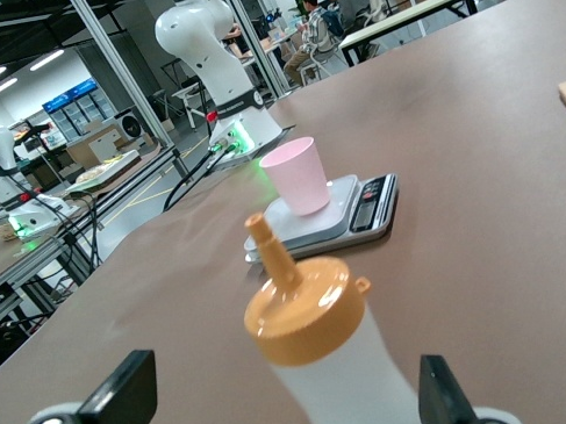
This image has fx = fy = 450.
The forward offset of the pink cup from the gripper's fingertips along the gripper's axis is 0.396 m.
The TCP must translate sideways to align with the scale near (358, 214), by 0.061 m to the right.
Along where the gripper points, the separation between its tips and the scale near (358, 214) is 0.408 m.
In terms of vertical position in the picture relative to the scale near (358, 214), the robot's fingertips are further down.
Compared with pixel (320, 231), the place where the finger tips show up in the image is lower.
